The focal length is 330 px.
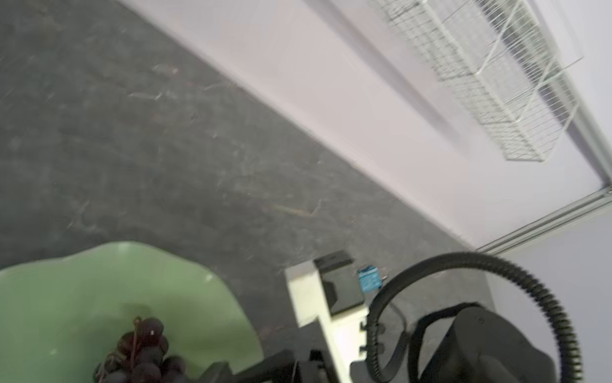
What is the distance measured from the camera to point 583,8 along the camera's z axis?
46.1cm

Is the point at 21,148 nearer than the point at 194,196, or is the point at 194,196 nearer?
the point at 21,148

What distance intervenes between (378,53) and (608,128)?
50.3cm

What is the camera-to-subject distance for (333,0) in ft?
1.69

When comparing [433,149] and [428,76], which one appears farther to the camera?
[433,149]

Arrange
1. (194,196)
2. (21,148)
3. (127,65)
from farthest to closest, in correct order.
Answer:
1. (127,65)
2. (194,196)
3. (21,148)

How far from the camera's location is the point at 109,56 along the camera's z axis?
0.45 meters

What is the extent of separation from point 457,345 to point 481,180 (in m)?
0.68

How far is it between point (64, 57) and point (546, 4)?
25.23 inches

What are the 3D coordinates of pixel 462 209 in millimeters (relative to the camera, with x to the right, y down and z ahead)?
(416, 43, 841)

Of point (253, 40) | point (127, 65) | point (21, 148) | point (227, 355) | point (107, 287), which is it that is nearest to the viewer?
point (107, 287)

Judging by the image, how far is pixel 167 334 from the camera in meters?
0.31

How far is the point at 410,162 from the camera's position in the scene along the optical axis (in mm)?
728

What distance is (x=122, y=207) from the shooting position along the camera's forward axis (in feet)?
1.21

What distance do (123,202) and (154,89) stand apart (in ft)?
0.55

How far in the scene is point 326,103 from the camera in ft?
2.08

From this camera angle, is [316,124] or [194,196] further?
[316,124]

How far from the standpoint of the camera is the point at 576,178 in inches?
29.42

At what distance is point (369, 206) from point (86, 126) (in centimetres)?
46.8

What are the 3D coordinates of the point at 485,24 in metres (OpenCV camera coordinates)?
(0.279, -0.241, 0.486)

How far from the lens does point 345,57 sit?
57.1cm

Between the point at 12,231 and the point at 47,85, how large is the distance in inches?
6.13

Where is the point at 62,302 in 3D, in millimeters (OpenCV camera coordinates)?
(-168, 72, 259)
